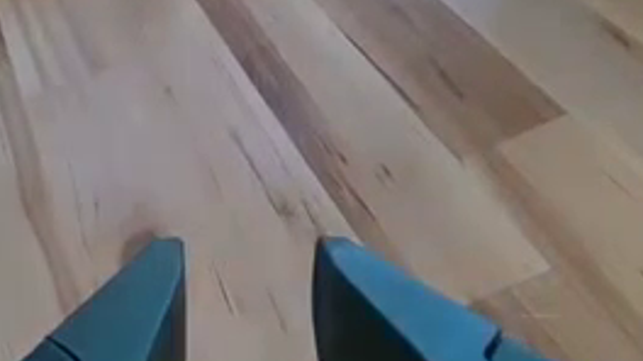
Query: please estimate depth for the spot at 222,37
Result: about 334 mm
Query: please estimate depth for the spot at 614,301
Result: about 237 mm
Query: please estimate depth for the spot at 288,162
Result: about 282 mm
